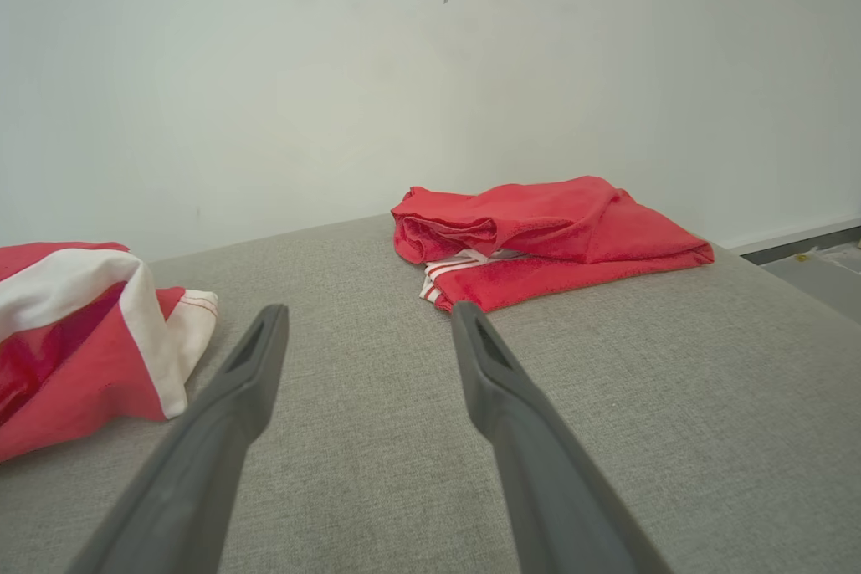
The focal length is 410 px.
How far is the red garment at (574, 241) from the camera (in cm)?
30.1
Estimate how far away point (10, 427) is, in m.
0.194
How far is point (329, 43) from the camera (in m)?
0.493
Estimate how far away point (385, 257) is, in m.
0.346
